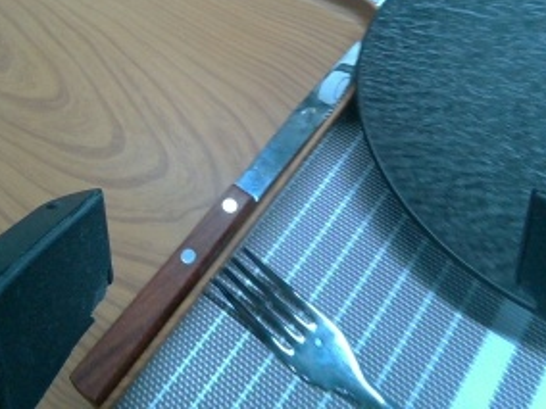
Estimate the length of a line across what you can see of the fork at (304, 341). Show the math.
Actual size ≈ 2.4 cm
Edges: (285, 363), (326, 317)
Apparent size = √((326 - 285)² + (363 - 317)²) = 62 px
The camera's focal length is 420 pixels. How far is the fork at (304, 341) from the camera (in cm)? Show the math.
Distance from the camera = focal length · actual size / apparent size = 420 · 2.4 / 62 = 16.3 cm
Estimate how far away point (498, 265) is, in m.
0.15
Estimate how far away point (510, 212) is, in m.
0.17
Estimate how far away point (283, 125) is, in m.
0.20
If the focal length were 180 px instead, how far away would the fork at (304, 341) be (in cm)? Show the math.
Distance from the camera = focal length · actual size / apparent size = 180 · 2.4 / 62 = 7.0 cm
